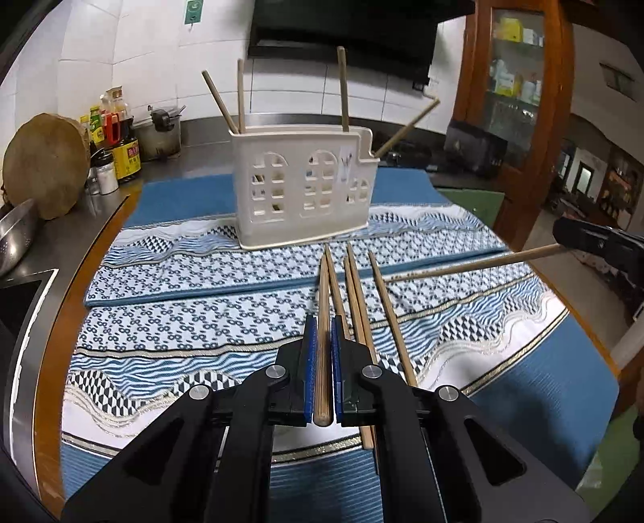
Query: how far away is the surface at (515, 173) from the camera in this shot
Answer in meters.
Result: Somewhere near 0.928 meters.
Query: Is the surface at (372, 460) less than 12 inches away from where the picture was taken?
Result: yes
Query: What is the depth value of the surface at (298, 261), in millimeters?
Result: Depth: 292 millimeters.
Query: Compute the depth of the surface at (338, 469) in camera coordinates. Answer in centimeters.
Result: About 12.5 centimeters from the camera.
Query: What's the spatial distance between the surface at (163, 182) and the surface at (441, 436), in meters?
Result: It comes to 0.573 meters.
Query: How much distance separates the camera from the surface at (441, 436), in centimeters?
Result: Close to 5.3 centimeters.
